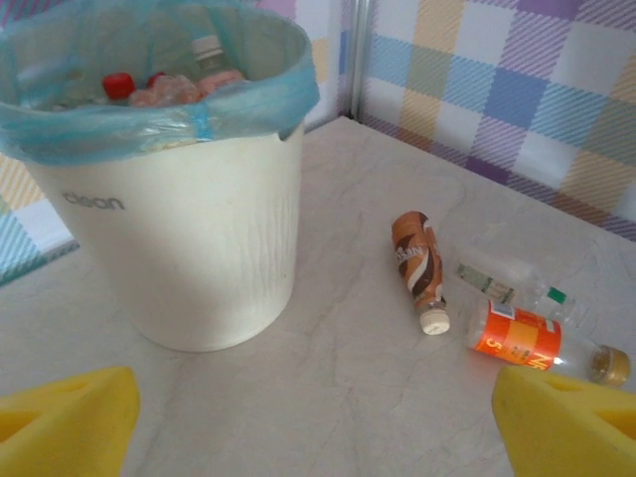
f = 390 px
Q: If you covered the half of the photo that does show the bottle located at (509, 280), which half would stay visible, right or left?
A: Left
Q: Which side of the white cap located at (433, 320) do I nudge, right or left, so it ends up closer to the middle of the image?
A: Right
